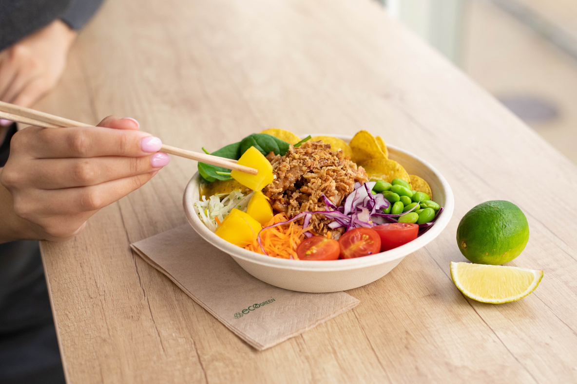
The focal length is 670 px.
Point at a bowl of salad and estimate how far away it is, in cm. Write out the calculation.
Position in the image: (319, 208)
Edge pixels: (183, 205), (451, 210)
Apparent span = √((451 - 183)² + (210 - 205)²) = 268 px
Actual span ≈ 18.6 cm
Distance from the camera = focal length · actual span / apparent span = 670 · 18.6 / 268 = 46.5 cm
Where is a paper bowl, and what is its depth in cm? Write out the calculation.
Position in the image: (331, 268)
Edge pixels: (192, 250), (451, 215)
Apparent span = √((451 - 192)² + (250 - 215)²) = 261 px
Actual span ≈ 16.9 cm
Distance from the camera = focal length · actual span / apparent span = 670 · 16.9 / 261 = 43.4 cm
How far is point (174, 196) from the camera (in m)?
0.573
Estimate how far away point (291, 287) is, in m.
0.452
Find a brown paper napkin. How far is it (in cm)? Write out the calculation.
Position in the image: (238, 290)
Edge pixels: (134, 243), (316, 324)
Apparent span = √((316 - 134)² + (324 - 243)²) = 199 px
Actual span ≈ 13.4 cm
Distance from the camera = focal length · actual span / apparent span = 670 · 13.4 / 199 = 45.1 cm
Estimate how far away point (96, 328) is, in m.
0.436
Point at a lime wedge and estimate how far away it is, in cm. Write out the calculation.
Position in the image: (494, 282)
Edge pixels: (451, 278), (538, 284)
Apparent span = √((538 - 451)² + (284 - 278)²) = 87 px
Actual span ≈ 5.8 cm
Distance from the camera = focal length · actual span / apparent span = 670 · 5.8 / 87 = 44.7 cm
